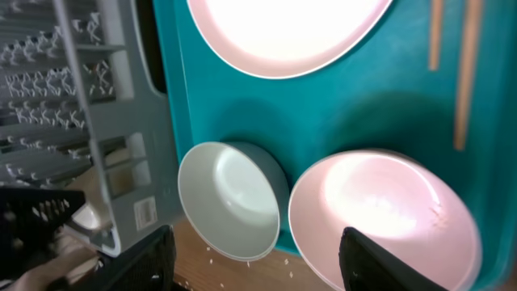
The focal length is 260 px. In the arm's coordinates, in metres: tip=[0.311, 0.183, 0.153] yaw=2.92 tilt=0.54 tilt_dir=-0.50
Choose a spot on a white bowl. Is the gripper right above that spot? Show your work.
White bowl: at (232, 184)
Spot straight below the gripper: (334, 155)
Offset right in the picture ~ -0.122 m
Offset up in the picture ~ -0.069 m
Picture right, in the arm's axes = (cos(yaw), sin(yaw)) = (cos(2.92), sin(2.92)) = (-0.976, 0.220)
Picture up, in the arm's axes = (-sin(yaw), cos(yaw)) = (-0.220, -0.976)
Move = offset right * picture right + offset up * picture up = -0.122 * (-0.976, 0.220) + (-0.069) * (-0.220, -0.976) = (0.134, 0.041) m
Goal = tip + move = (0.311, 0.183) + (0.134, 0.041) = (0.445, 0.224) m
Length of the move = sqrt(0.134**2 + 0.041**2) = 0.140 m
Lined up (within 0.02 m)? 0.140 >= 0.02, so no
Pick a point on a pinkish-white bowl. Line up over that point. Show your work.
Pinkish-white bowl: at (365, 190)
Spot straight below the gripper: (334, 155)
Offset right in the picture ~ 0.020 m
Offset up in the picture ~ -0.040 m
Picture right, in the arm's axes = (cos(yaw), sin(yaw)) = (cos(2.92), sin(2.92)) = (-0.976, 0.220)
Picture up, in the arm's axes = (-sin(yaw), cos(yaw)) = (-0.220, -0.976)
Move = offset right * picture right + offset up * picture up = 0.020 * (-0.976, 0.220) + (-0.040) * (-0.220, -0.976) = (-0.011, 0.043) m
Goal = tip + move = (0.311, 0.183) + (-0.011, 0.043) = (0.300, 0.226) m
Length of the move = sqrt((-0.011)**2 + 0.043**2) = 0.044 m
Lined up already (within 0.02 m)? 0.044 >= 0.02, so no
